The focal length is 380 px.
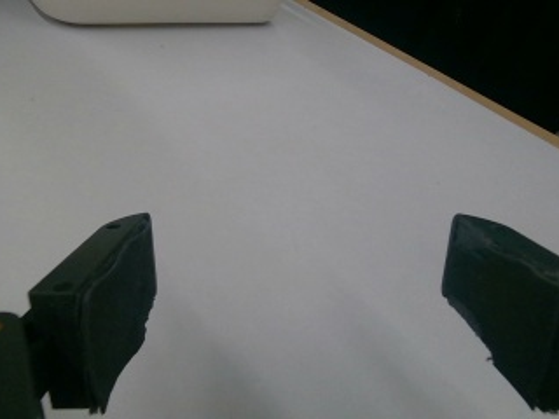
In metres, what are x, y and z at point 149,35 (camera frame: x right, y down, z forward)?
(-0.113, -0.151, 0.325)

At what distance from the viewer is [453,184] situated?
0.266 metres

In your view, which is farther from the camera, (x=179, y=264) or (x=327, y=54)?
(x=327, y=54)

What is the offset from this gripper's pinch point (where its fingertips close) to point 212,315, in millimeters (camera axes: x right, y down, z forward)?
(-32, 36, 38)

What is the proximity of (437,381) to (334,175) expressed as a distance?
0.129 m

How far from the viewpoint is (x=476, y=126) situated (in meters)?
0.350

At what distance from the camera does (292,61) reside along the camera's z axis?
0.360 m

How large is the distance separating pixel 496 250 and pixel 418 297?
11.1cm

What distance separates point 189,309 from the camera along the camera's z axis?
5.91 inches

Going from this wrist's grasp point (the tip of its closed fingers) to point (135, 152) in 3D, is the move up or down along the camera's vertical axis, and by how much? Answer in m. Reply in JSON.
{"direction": "up", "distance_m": 0.038}

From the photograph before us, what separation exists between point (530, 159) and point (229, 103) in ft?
0.836

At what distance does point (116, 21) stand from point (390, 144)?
0.250 m

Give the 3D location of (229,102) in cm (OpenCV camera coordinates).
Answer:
(-3.7, -7.8, 27.6)

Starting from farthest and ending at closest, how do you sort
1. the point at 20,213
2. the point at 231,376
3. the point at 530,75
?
the point at 530,75, the point at 20,213, the point at 231,376

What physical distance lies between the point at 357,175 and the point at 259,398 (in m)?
0.156

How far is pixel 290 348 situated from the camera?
0.489 ft

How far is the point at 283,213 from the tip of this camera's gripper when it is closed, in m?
0.091

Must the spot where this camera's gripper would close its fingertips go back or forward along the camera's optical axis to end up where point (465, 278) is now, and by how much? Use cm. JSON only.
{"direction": "back", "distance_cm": 2.3}

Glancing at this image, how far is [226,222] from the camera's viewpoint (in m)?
0.188

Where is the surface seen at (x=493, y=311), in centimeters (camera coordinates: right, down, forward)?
(4.5, 2.2, 8.2)

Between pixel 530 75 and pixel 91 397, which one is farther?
pixel 530 75

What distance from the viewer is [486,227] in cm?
8.8

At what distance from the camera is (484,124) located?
35.7cm

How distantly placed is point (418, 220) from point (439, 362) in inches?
3.52

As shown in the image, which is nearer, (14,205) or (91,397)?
(91,397)

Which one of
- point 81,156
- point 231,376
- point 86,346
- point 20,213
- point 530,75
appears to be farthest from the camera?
point 530,75

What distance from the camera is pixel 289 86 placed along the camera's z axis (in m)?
0.318
